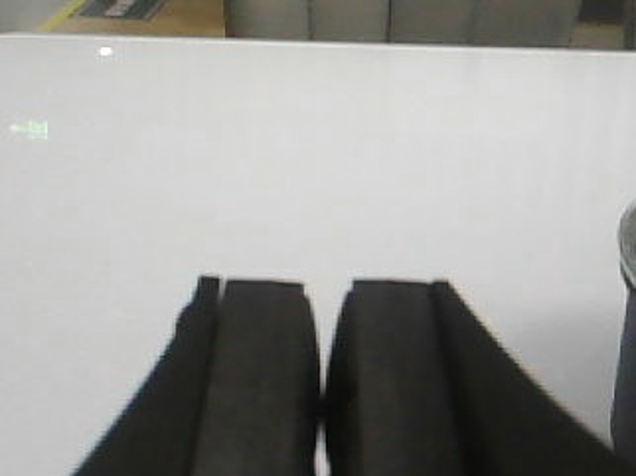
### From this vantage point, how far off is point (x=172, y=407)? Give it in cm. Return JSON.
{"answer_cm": 8.7}

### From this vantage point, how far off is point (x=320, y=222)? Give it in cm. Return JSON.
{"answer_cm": 57.3}

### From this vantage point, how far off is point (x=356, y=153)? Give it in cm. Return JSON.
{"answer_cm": 66.6}

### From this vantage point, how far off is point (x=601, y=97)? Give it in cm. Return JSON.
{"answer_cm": 77.9}

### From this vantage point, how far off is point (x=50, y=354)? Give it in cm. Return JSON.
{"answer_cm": 45.6}

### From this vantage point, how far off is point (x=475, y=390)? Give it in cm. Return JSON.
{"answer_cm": 8.8}

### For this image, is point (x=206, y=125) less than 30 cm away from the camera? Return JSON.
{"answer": false}

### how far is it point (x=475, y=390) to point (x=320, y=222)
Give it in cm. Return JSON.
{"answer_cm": 48.6}

